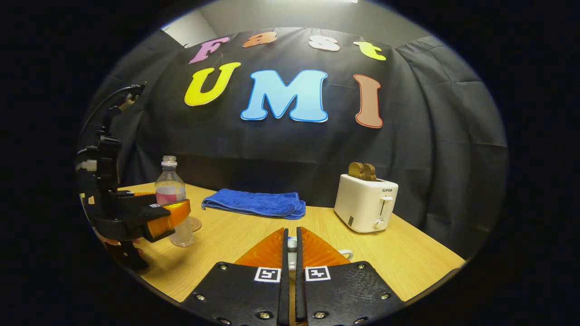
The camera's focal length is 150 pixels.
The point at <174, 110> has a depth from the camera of 52.6 centimeters.
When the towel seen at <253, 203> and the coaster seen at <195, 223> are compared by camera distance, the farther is the towel.
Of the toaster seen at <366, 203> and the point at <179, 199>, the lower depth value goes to the point at <179, 199>.
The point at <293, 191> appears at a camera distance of 56.2 centimeters.
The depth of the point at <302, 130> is 53.6 centimeters.
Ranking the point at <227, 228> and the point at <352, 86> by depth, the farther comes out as the point at <352, 86>.
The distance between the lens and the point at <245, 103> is 53.4 centimeters.
